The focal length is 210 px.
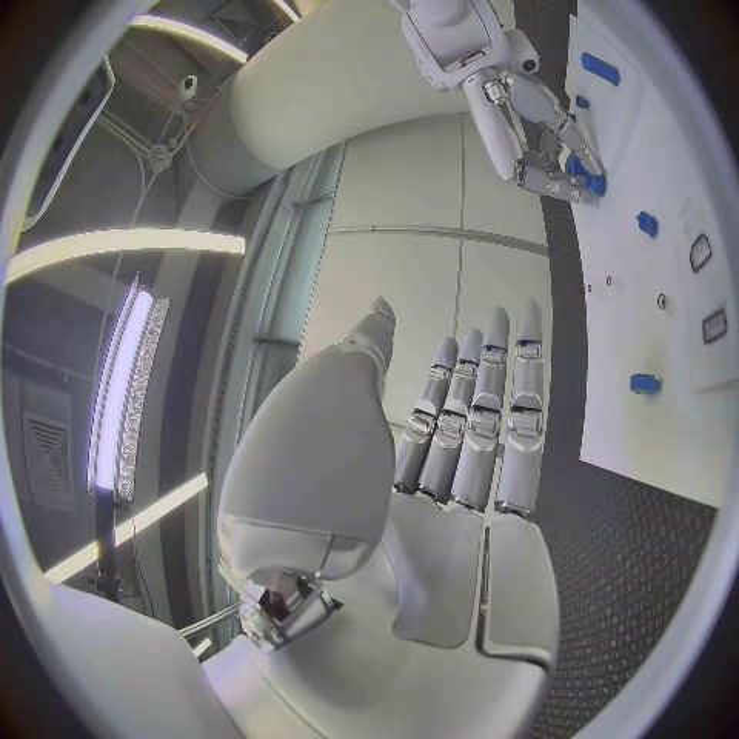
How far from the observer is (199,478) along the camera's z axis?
1362 mm

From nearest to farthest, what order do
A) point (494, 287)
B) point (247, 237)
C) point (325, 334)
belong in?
1. point (494, 287)
2. point (325, 334)
3. point (247, 237)

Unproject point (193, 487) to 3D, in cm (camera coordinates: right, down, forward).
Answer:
(-152.1, 78.1, 130.1)

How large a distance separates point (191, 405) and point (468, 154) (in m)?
2.806

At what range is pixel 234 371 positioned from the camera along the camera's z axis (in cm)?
169.2

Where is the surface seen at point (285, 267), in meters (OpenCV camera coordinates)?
(-0.842, -0.822, 1.839)

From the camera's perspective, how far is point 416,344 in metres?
1.023

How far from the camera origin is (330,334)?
47.88 inches

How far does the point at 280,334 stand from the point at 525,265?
1.878 m

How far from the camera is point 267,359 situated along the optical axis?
6.049 ft

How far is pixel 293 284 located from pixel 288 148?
958 millimetres

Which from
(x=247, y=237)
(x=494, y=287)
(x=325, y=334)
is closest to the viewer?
(x=494, y=287)

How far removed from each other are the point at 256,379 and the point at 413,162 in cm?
197.5

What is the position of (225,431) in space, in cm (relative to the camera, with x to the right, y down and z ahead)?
(-137.4, 44.4, 165.6)

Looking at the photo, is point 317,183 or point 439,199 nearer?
point 439,199

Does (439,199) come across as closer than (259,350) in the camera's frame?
Yes

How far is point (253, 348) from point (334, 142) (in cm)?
162.1

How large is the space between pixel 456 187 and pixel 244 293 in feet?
5.962

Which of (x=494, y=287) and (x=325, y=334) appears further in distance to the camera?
(x=325, y=334)

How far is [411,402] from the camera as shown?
100.1 cm

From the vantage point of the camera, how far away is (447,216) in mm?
995

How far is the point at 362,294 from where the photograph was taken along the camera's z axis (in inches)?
45.49

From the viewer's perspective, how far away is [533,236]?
2.697 ft
